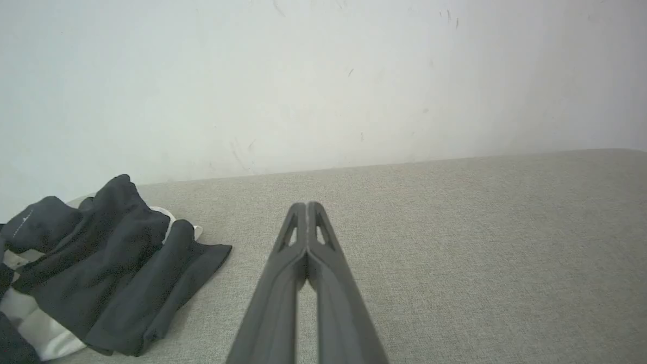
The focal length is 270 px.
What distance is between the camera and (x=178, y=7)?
15.26 inches

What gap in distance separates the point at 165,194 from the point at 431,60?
49.5 cm

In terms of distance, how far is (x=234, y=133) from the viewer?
0.519m

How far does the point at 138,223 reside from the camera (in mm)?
246

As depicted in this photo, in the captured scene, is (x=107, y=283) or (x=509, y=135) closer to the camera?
(x=107, y=283)

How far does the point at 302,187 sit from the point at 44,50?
0.486 m

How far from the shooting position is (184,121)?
1.622 ft

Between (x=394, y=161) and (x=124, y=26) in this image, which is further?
(x=394, y=161)

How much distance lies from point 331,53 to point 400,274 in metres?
0.369

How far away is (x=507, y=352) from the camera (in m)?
0.194

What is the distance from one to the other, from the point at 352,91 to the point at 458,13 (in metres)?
0.213

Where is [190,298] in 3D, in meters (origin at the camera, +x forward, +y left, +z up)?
(0.235, 0.118, -0.104)

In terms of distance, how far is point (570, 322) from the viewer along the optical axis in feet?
0.683

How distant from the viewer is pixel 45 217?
0.216 meters

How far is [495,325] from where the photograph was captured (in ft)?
0.685

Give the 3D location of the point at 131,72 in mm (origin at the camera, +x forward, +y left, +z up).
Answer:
(433, 331, 188)

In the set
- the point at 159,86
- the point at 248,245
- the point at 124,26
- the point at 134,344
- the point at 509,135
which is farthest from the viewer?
the point at 509,135

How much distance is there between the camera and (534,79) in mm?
511

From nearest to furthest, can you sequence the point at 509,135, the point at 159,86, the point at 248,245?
the point at 248,245
the point at 159,86
the point at 509,135

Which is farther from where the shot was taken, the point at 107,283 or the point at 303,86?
the point at 303,86

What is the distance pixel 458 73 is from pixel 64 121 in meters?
0.745

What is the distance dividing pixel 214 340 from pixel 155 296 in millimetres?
58

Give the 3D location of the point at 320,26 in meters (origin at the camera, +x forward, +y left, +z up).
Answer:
(0.424, 0.006, 0.252)
